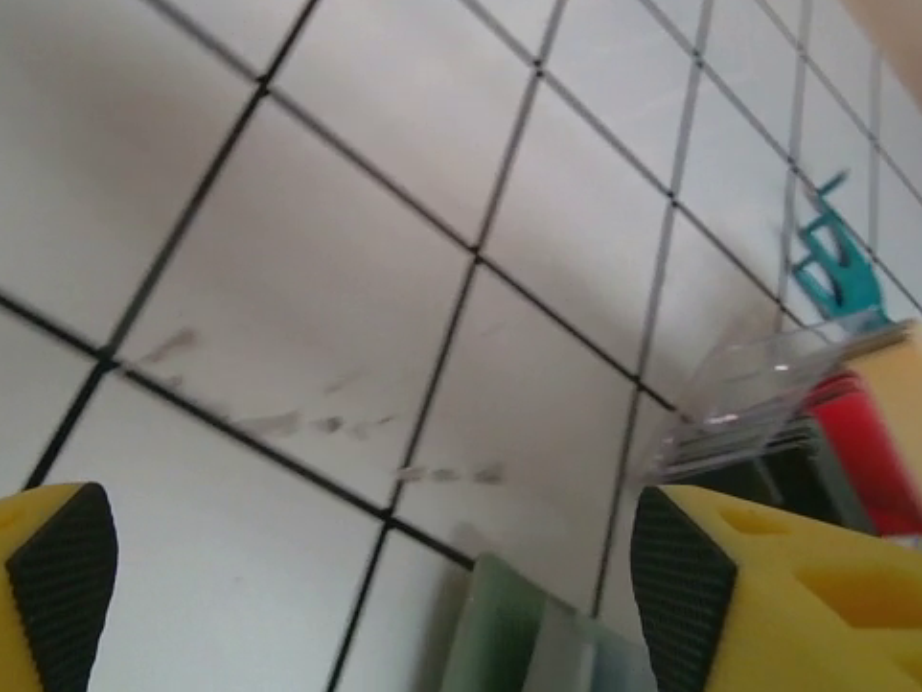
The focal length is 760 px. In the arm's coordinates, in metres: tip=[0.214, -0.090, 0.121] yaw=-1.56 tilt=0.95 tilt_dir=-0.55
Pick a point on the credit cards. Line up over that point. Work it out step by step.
Credit cards: at (861, 441)
Going straight down, the gripper lands at: (86, 497)
Gap right in the picture ≈ 0.285 m
Gap up in the picture ≈ 0.019 m
Picture right, in the arm's axes = (cos(yaw), sin(yaw)) = (cos(-1.56), sin(-1.56)) = (0.011, -1.000)
Picture up, in the arm's axes = (-sin(yaw), cos(yaw)) = (1.000, 0.011)
Move = gap right × picture right + gap up × picture up = 0.285 × (0.011, -1.000) + 0.019 × (1.000, 0.011) = (0.022, -0.285) m
New position = tip + move = (0.214, -0.090) + (0.022, -0.285) = (0.236, -0.375) m
Distance to move = √(0.022² + (-0.285)²) = 0.286 m
Lined up before the move (within 0.02 m)? 0.286 ≥ 0.02, so no
